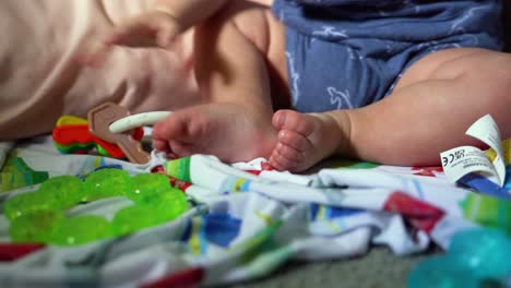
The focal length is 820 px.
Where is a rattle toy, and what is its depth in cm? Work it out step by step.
Pixel: (95, 186)
Opposite edges: (8, 218), (185, 196)
Size in pixels = √((185 - 8)² + (218 - 196)²) = 178 px
True size ≈ 10.0 cm
Depth = focal length × true size / size in pixels = 820 × 10.0 / 178 = 46.1 cm
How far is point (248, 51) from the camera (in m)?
0.61
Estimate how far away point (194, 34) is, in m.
0.63
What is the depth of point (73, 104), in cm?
60.3
